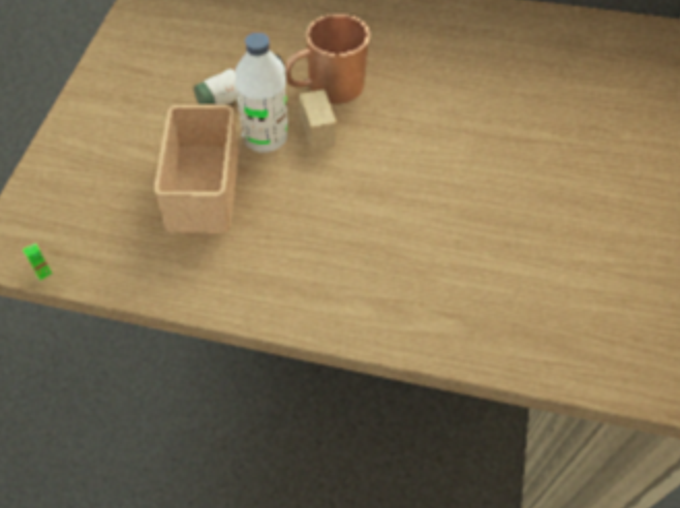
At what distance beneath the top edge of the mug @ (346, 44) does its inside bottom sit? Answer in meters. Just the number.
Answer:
0.085
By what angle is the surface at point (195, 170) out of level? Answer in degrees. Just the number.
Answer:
0
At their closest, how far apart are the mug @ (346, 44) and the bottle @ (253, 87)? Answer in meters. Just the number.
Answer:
0.042
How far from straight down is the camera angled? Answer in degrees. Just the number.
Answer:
35
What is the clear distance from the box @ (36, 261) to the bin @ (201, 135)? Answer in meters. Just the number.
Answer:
0.154
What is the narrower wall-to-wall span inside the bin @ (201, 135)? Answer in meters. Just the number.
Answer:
0.080
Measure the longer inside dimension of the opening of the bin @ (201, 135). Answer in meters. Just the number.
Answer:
0.146
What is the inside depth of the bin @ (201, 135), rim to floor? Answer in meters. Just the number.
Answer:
0.075
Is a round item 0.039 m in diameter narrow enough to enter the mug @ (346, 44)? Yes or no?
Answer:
Yes
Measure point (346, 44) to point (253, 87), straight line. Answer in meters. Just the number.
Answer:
0.227
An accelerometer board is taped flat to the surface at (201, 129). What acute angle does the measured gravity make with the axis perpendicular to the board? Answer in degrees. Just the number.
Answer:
90
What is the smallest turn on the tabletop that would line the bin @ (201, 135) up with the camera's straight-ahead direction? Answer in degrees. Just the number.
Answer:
2
